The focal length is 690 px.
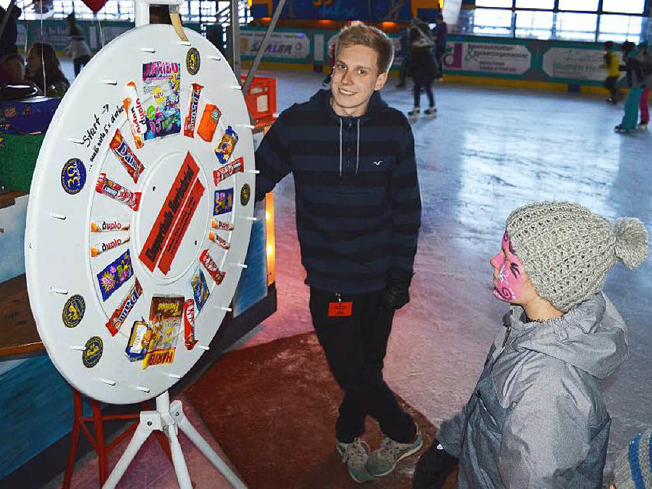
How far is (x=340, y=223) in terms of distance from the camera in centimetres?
254

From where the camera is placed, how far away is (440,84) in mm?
16344

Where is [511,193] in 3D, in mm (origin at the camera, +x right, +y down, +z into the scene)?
(2011, -555, 7449)

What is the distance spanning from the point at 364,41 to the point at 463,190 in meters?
5.31

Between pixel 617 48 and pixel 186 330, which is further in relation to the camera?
pixel 617 48

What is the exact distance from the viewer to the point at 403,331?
4387 millimetres

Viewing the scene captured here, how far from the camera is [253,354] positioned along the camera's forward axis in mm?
4047

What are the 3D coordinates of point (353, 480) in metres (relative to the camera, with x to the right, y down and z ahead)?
(0.12, 1.04, 3.04)

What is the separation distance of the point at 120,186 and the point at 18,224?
1.31 meters

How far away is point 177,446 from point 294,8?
20.4 metres

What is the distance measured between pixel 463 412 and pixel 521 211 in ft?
2.26

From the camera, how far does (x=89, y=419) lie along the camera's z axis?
8.25 ft

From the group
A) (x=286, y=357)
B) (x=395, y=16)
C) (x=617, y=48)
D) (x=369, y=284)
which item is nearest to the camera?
(x=369, y=284)

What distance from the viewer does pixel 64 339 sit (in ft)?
5.03

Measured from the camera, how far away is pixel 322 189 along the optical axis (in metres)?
2.53

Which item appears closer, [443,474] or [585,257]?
[585,257]

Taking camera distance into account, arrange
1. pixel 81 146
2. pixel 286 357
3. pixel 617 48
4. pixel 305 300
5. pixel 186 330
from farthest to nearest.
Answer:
pixel 617 48 > pixel 305 300 > pixel 286 357 > pixel 186 330 > pixel 81 146

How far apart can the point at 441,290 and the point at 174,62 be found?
356cm

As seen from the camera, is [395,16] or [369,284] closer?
[369,284]

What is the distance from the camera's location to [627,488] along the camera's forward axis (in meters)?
1.05

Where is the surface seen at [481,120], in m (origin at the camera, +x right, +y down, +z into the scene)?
(2.61, -2.08, 11.56)

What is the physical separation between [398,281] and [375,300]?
4.9 inches

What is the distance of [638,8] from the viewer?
19406 millimetres
